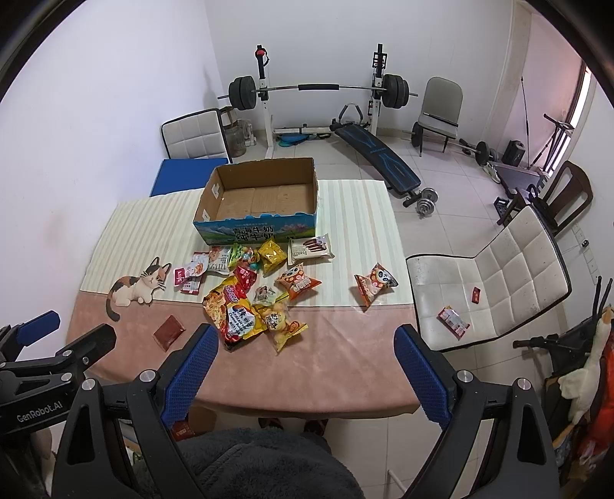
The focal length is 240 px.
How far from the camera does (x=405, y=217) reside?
162.4cm

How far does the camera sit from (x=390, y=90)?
145.4cm

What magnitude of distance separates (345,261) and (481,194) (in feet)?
6.820

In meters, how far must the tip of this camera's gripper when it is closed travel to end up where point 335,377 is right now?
0.406

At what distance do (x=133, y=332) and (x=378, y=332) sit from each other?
67.1 cm

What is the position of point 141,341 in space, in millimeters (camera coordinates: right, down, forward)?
(-458, 225, 514)

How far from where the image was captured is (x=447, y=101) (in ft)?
5.161

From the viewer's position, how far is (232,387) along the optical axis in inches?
18.07

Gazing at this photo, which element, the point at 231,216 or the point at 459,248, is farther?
the point at 459,248

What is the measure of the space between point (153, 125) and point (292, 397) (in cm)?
149.5

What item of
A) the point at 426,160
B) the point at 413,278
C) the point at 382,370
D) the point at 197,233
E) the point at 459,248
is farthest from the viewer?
the point at 426,160

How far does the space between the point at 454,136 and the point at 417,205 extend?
2.989 ft

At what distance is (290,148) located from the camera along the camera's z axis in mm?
2172

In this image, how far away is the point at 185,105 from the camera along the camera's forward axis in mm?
1282

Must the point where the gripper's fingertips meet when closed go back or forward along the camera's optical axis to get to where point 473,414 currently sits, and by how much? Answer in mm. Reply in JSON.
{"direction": "back", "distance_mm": 84}

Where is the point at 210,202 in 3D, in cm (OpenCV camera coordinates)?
(-29.9, -18.0, 68.3)

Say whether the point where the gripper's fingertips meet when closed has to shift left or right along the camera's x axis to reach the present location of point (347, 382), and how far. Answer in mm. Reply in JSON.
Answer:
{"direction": "right", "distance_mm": 90}

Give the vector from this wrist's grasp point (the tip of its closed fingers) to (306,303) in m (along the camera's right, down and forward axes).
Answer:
(0.002, 0.066, 0.433)

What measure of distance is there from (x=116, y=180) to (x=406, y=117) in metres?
2.611

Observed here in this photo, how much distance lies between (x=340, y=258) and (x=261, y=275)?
212 mm

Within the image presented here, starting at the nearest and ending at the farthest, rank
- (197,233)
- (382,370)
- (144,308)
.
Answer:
(382,370), (144,308), (197,233)

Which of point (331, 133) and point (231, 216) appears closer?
point (231, 216)

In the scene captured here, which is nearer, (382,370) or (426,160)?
(382,370)

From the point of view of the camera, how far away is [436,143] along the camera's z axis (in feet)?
7.229

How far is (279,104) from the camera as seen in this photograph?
197.8 centimetres

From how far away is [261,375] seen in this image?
474mm

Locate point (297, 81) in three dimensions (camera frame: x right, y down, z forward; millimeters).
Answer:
(-76, -1702, 1769)
